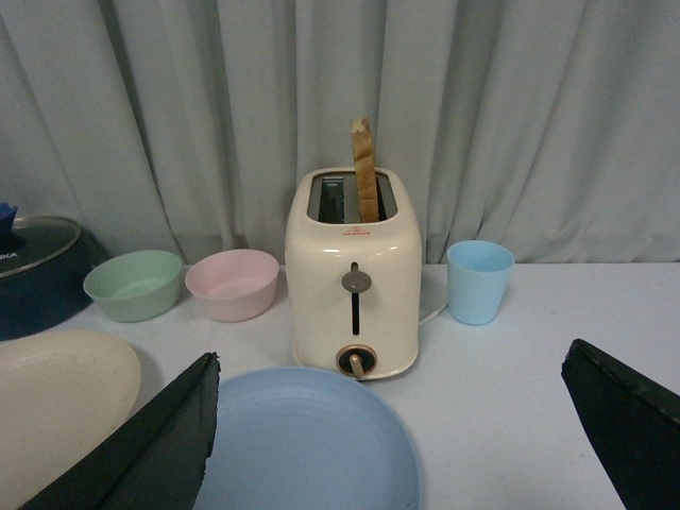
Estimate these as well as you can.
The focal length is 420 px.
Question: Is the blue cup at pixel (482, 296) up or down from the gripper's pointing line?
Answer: Move down.

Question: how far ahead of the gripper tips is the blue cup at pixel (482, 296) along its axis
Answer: 31.7cm in the pointing direction.

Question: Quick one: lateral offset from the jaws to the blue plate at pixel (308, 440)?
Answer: About 3.6cm to the left.

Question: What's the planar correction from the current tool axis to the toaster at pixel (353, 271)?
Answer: Go 0.2cm to the right and 11.2cm down.

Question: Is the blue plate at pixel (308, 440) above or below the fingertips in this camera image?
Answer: In the camera image, the blue plate at pixel (308, 440) is below the fingertips.

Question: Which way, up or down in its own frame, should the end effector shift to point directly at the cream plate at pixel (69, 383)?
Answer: Go down.

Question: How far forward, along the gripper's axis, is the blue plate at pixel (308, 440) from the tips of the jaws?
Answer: 16.5cm along the approach axis.

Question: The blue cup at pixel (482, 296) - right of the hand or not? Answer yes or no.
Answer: yes

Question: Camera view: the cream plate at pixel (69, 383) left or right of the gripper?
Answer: Left, that's it.

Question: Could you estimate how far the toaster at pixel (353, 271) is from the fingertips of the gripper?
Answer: Looks like 24.7cm.

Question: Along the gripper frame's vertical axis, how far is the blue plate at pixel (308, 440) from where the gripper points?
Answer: Go 25.2cm down.

